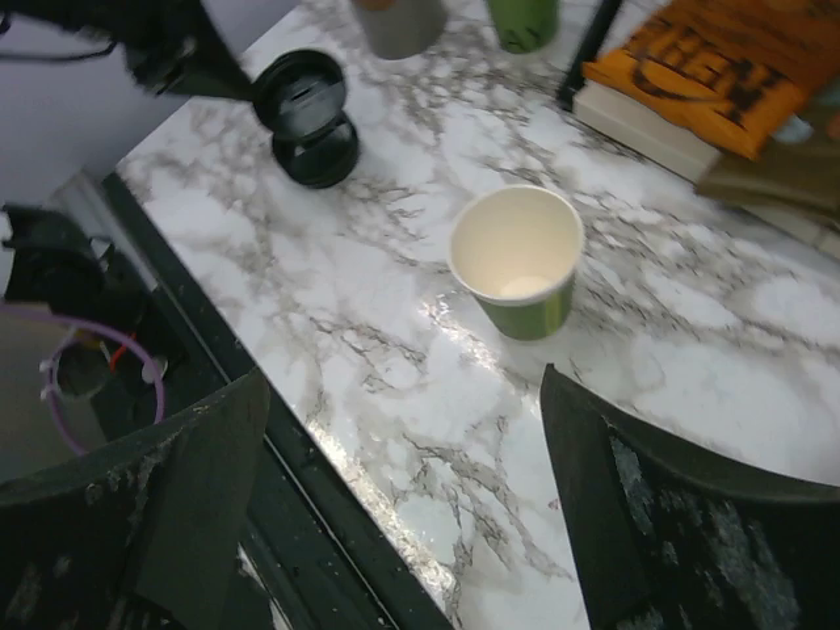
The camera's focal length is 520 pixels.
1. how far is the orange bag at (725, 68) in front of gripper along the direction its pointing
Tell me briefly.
31.7cm from the fingertips.
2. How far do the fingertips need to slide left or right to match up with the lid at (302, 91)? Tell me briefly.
Estimate: 10.3cm left.
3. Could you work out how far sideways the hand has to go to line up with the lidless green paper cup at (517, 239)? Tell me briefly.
Probably 7.3cm right.
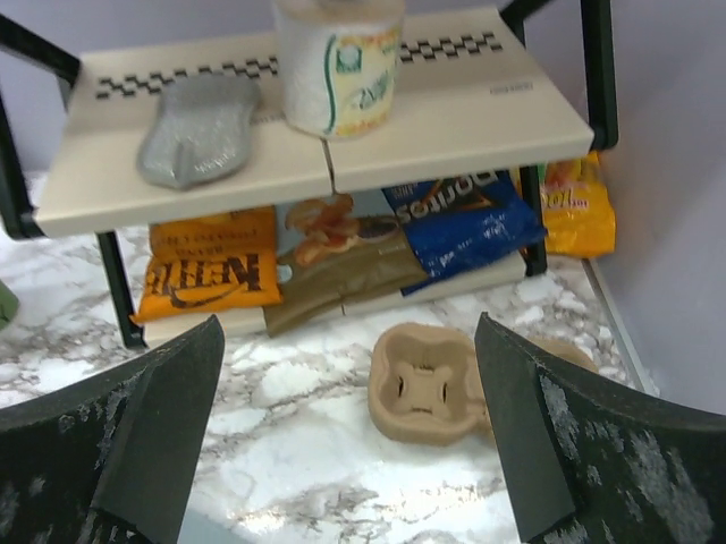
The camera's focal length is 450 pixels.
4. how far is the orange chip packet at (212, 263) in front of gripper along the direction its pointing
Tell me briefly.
26.3cm from the fingertips.
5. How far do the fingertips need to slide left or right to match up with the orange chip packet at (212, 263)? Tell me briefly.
Estimate: 17.0cm left.
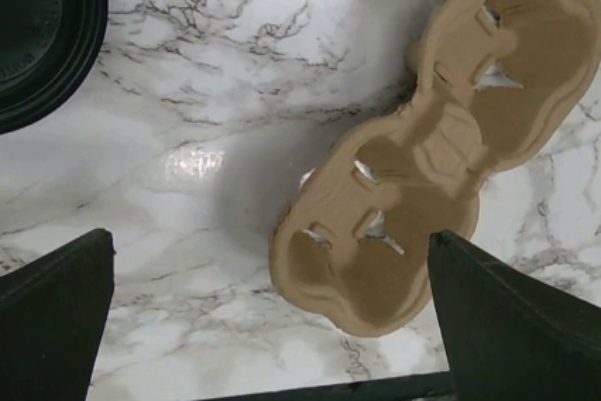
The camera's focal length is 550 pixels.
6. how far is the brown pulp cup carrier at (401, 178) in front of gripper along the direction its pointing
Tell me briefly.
10.4cm from the fingertips.
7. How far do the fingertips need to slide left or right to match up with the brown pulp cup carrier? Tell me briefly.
Estimate: 6.3cm right.
